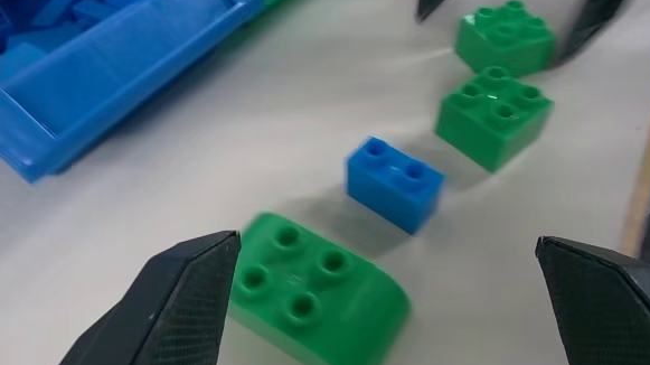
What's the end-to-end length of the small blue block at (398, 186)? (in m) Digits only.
0.035
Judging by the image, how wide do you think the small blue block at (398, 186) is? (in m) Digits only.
0.024
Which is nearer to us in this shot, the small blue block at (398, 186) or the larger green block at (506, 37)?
small blue block
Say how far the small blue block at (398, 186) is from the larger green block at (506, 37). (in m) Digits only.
0.098
